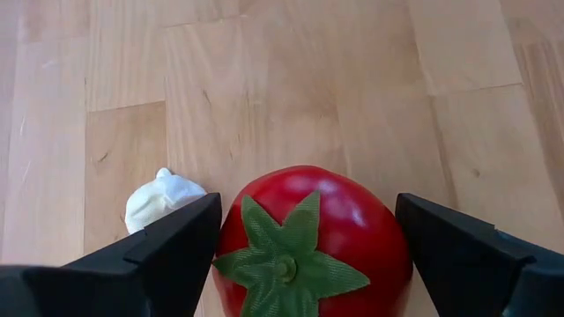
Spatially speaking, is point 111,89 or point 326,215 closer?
point 326,215

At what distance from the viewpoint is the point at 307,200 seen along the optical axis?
0.277ft

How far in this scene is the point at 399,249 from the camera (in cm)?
9.0

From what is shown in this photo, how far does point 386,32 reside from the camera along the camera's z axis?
0.15m

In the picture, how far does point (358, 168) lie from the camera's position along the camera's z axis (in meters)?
0.14

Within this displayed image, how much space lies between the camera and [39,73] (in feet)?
0.55

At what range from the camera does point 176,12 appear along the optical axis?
0.17m

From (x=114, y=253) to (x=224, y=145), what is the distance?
0.09 m

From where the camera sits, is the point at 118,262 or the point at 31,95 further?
the point at 31,95

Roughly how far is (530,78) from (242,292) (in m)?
0.17

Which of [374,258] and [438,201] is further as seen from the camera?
[438,201]

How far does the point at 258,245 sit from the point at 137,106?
0.388ft

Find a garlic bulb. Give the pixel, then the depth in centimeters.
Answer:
(160, 199), 11.5 centimeters

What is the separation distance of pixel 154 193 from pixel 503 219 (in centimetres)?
15.6

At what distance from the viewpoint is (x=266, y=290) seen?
0.267 ft

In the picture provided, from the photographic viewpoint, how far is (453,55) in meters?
0.15

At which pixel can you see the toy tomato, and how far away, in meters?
(313,242), 0.080 meters

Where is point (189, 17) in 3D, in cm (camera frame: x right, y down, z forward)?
(-5.5, -8.4, 16.5)

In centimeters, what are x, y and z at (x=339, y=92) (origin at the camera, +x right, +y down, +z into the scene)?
(2.9, -3.6, 14.9)
